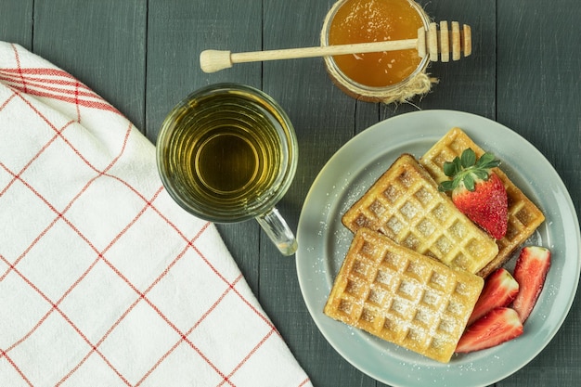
The maximum extent of the belgian waffle at x=402, y=295 is roughly 85 millimeters.
The breadth of the whole strawberry at x=478, y=191 is about 31 millimeters.
Measured across, the glass cup comes to 84 millimeters.
The width of the glass cup handle is 12 millimeters.
The estimated width of the belgian waffle at x=402, y=295 is 56 millimeters.
